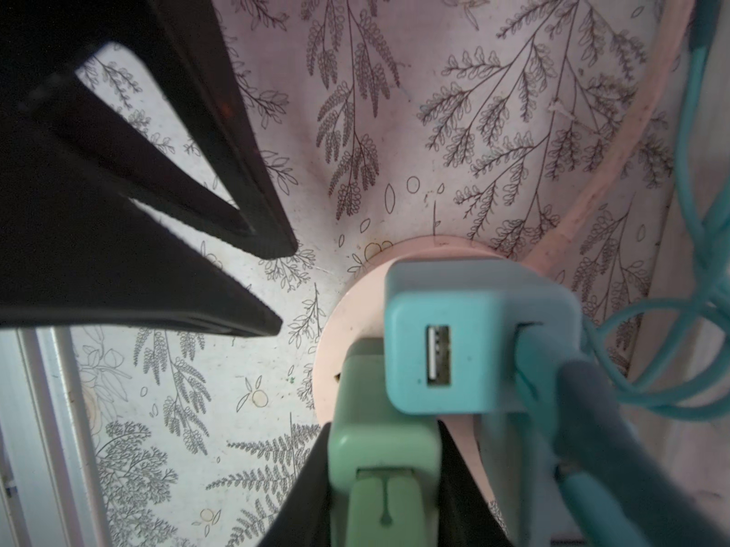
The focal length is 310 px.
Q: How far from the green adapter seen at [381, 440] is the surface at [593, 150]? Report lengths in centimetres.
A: 13.1
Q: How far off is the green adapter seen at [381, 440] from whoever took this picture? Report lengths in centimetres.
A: 6.7
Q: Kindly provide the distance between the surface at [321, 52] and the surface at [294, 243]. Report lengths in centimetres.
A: 7.7
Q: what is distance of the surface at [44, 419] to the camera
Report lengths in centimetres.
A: 16.8
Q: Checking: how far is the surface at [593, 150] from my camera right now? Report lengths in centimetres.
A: 11.8
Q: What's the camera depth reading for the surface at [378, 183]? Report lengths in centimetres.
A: 12.9
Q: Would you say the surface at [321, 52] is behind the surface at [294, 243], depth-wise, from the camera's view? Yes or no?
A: yes
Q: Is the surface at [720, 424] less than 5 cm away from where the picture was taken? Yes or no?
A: no
